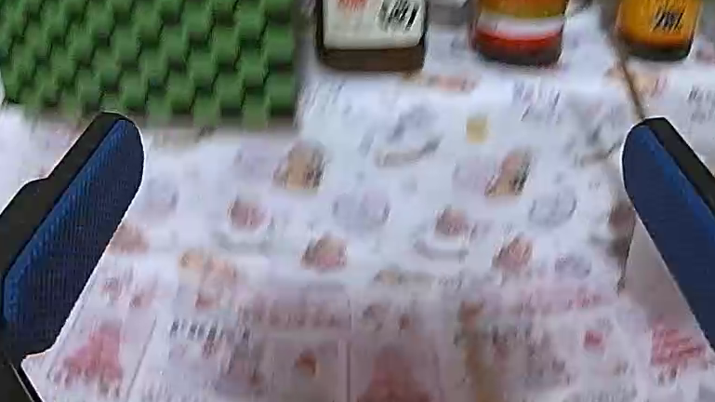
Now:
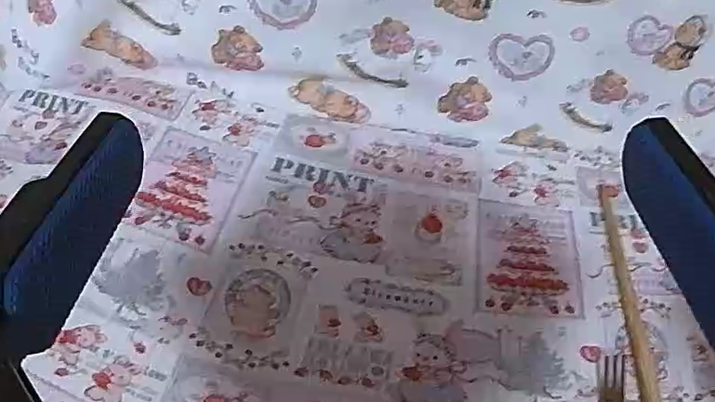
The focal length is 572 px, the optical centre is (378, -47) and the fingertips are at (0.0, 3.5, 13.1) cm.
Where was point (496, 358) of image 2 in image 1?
out of view
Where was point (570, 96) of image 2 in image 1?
[417, 236]
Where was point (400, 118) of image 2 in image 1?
[273, 276]
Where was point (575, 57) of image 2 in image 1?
[410, 204]
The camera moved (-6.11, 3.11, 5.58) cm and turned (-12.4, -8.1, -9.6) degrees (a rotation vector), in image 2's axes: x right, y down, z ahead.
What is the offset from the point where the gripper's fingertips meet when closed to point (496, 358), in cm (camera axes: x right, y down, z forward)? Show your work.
Match in image 1: out of view, so can't triangulate
Depth by eye ≈ 19.4 cm
Right of the camera ≈ 5.0 cm
Down from the camera ≈ 17.1 cm
Offset = (right, down, depth) − fingertips = (5.0, 17.1, 19.4) − (0.0, 3.5, 13.1) = (5.0, 13.6, 6.3) cm
Is that point where the fingertips would close? no
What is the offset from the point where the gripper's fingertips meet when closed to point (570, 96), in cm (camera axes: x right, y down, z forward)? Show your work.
Match in image 1: (417, 236)
Lens distortion: too large to triangulate
Depth by eye ≈ 31.5 cm
Right of the camera ≈ 11.3 cm
Down from the camera ≈ 8.4 cm
Offset = (right, down, depth) − fingertips = (11.3, 8.4, 31.5) − (0.0, 3.5, 13.1) = (11.3, 4.9, 18.4) cm
Is that point where the fingertips would close? no
